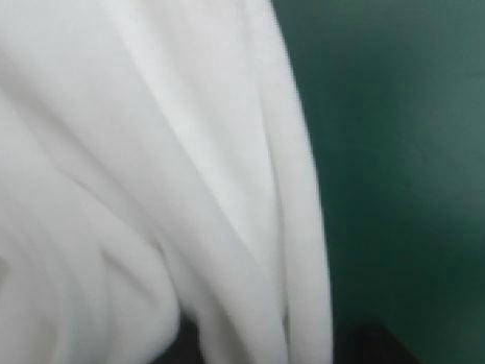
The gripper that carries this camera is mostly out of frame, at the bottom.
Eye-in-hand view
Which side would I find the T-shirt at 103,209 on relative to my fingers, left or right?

left

